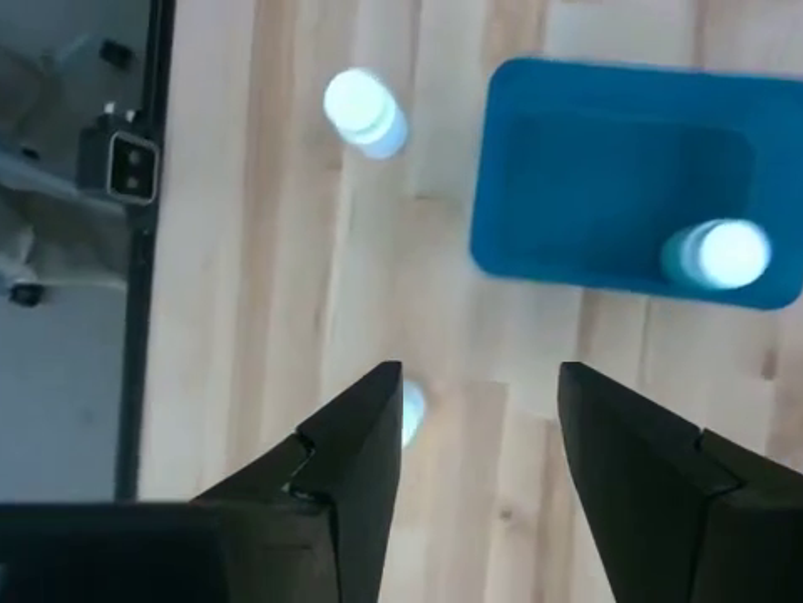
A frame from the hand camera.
> To pick up the round white cap near (735, 245), how wide is it across?
37mm.
> I'd like to know the width of the bottle near (363, 111).
39mm.
> Let me know the depth of the round white cap near (735, 245).
294mm.
